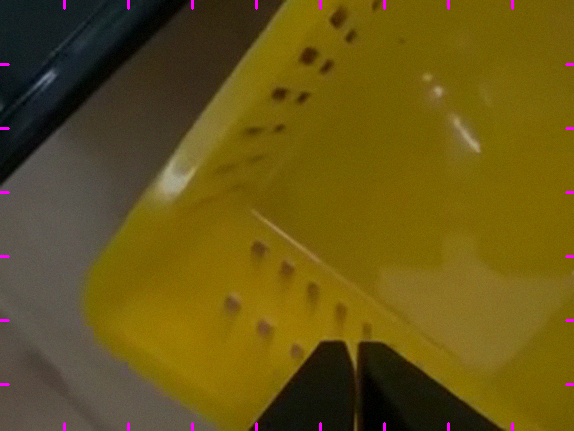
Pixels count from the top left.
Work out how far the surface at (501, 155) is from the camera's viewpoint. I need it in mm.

210 mm

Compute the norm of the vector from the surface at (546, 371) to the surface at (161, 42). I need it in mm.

155 mm

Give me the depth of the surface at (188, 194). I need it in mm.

125 mm

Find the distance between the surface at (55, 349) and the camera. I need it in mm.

234 mm

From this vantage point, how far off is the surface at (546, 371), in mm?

218 mm

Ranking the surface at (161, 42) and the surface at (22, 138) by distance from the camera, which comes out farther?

the surface at (161, 42)

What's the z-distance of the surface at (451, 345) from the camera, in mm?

218 mm

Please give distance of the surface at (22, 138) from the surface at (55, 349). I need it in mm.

140 mm

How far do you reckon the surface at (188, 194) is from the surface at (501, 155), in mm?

118 mm

